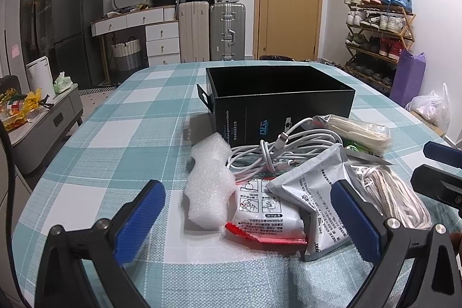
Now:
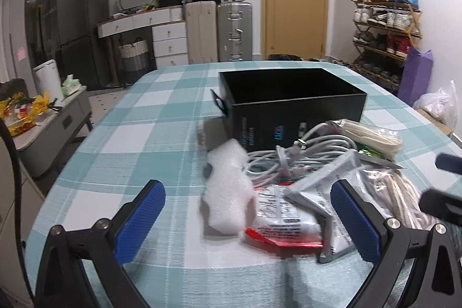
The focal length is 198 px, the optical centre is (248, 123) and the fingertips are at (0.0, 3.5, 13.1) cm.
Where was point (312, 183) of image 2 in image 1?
[295, 177]
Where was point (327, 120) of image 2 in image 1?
[313, 115]
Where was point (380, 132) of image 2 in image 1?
[367, 128]
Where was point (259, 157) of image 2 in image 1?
[243, 152]
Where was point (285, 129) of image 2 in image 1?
[270, 124]
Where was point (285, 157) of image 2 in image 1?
[269, 151]
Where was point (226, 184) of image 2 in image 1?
[207, 177]
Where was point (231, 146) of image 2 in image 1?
[214, 140]
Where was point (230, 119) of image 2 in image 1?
[214, 113]
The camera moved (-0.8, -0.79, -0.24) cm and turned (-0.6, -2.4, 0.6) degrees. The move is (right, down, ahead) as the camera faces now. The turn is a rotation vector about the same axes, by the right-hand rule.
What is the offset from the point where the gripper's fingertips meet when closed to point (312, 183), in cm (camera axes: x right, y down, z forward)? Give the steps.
In image 1: (295, 177)
Lens distortion: small
With the camera's turn undone = (295, 177) rotated by (0.6, 2.4, -0.6) degrees = (304, 175)
Disparity in x = 304 - 312 = -8 px, too small to triangulate
Depth ~ 14.6 cm
Right of the camera ~ 5.0 cm
Down from the camera ~ 4.7 cm
From the fingertips = (right, down, depth) - fingertips = (5.0, 4.7, 14.6) - (0.0, 3.5, 13.1) = (5.0, 1.2, 1.5) cm
Between the fingers? no
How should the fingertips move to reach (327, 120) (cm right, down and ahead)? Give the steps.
In image 1: (313, 115)
Lens distortion: small
With the camera's turn undone = (313, 115) rotated by (0.6, 2.4, -0.6) degrees = (322, 112)
Disparity in y = 112 - 120 = -8 px, too small to triangulate
Depth ~ 21.1 cm
Right of the camera ~ 8.9 cm
Down from the camera ~ -0.4 cm
From the fingertips = (right, down, depth) - fingertips = (8.9, -0.4, 21.1) - (0.0, 3.5, 13.1) = (8.9, -3.9, 8.0) cm
Between the fingers? no
